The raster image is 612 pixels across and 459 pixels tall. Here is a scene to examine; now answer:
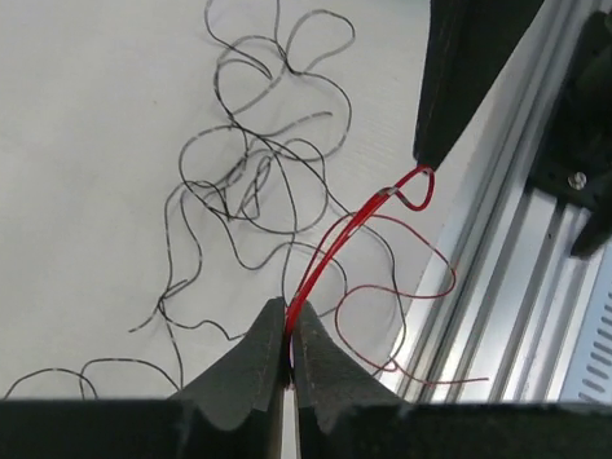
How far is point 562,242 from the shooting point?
42.4 centimetres

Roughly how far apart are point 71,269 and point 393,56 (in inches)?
13.00

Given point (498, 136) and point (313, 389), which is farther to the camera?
point (498, 136)

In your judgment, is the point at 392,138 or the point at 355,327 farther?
the point at 392,138

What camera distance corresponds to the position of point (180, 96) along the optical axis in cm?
42.7

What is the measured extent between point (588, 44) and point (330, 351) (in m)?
0.497

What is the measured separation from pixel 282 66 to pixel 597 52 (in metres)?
0.289

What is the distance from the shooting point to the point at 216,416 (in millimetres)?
65

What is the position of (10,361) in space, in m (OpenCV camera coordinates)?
(-0.215, 0.095, 0.347)

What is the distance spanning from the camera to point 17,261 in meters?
0.369

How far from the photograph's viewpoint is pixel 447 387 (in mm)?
379

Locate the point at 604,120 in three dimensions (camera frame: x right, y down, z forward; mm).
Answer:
(247, -90, 430)

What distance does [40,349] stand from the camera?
1.156 ft

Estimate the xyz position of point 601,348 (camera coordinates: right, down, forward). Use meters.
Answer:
(0.232, 0.094, 0.399)

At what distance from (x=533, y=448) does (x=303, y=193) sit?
15.19 inches

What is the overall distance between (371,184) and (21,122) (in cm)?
29.1

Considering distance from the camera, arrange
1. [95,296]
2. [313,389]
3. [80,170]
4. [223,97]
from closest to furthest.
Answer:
[313,389] < [95,296] < [80,170] < [223,97]

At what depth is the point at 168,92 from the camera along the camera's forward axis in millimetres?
427

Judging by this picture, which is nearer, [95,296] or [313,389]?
[313,389]

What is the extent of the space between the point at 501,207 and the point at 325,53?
8.02 inches

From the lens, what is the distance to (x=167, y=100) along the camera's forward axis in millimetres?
424

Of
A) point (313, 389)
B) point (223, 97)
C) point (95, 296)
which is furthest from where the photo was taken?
point (223, 97)

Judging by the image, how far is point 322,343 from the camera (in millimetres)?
104
